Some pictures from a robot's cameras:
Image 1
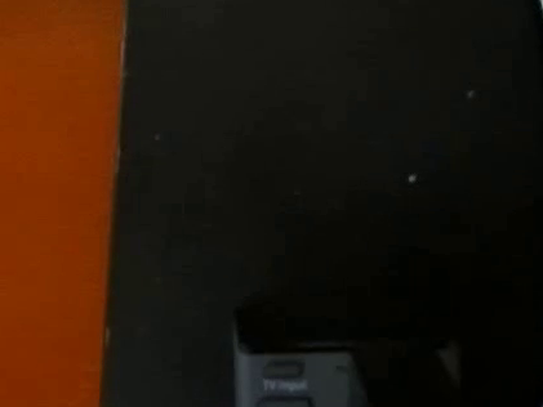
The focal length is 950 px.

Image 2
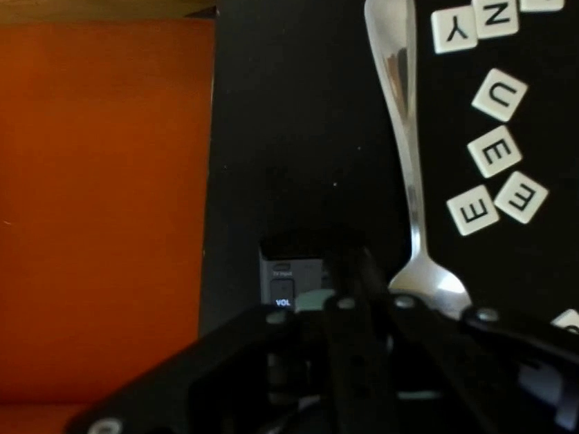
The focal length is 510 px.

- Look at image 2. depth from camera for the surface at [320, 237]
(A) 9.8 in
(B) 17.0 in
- A
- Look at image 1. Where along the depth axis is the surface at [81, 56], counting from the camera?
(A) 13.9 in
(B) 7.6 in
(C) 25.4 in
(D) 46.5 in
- C
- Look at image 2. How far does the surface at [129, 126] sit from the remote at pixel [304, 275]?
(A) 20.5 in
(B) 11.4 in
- A
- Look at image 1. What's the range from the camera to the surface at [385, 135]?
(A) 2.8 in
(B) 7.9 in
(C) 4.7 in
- B
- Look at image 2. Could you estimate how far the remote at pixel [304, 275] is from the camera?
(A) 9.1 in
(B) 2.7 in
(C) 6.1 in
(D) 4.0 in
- A
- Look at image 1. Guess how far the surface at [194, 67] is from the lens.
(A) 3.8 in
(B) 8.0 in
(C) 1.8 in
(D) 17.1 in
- B
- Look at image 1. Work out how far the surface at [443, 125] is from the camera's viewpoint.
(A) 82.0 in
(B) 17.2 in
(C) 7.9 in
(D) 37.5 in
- C
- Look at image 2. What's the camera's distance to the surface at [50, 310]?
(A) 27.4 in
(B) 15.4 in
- A
